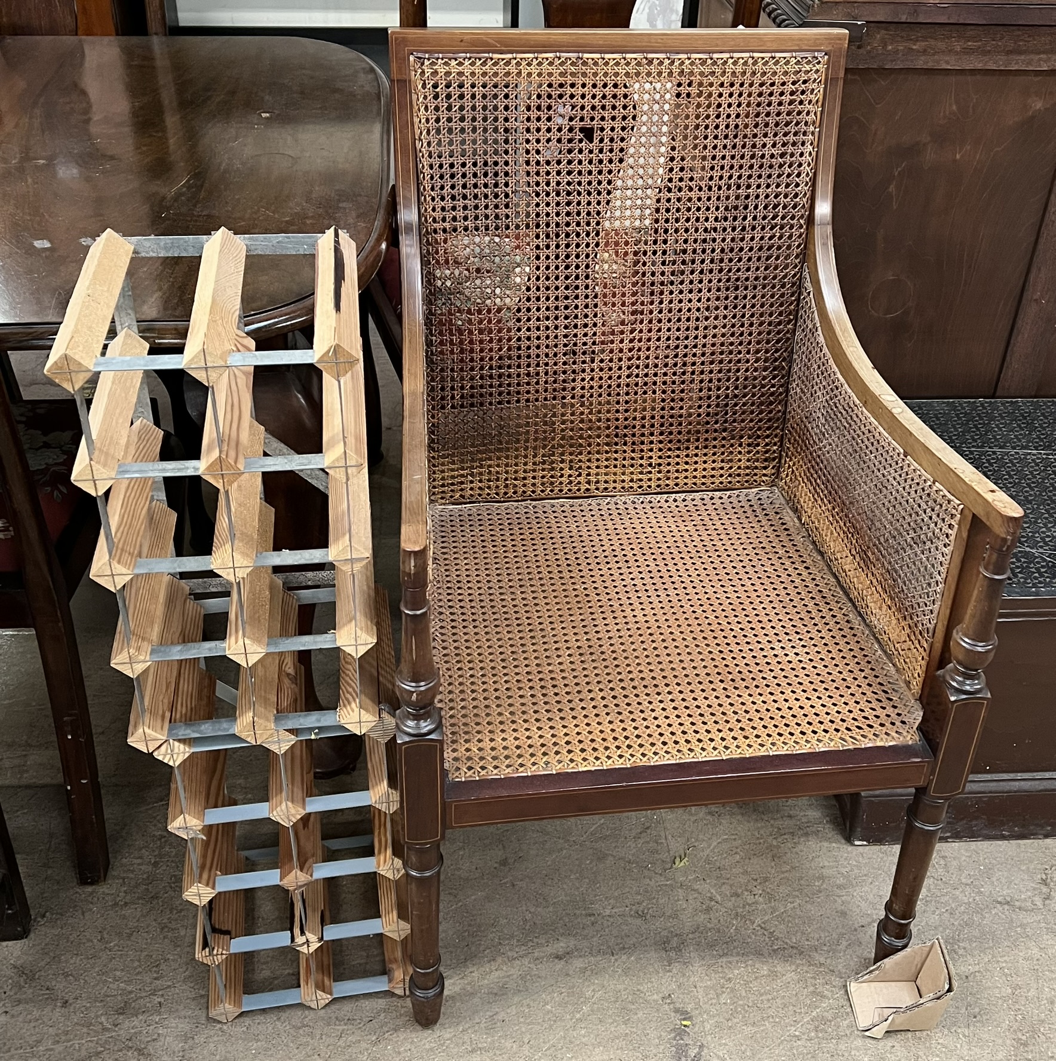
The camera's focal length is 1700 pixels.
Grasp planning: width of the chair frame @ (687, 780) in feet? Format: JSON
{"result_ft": 2.1}
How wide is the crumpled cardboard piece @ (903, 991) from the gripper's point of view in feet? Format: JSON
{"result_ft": 0.4}
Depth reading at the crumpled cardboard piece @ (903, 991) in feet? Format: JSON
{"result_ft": 6.5}
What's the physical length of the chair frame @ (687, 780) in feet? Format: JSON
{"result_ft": 3.2}
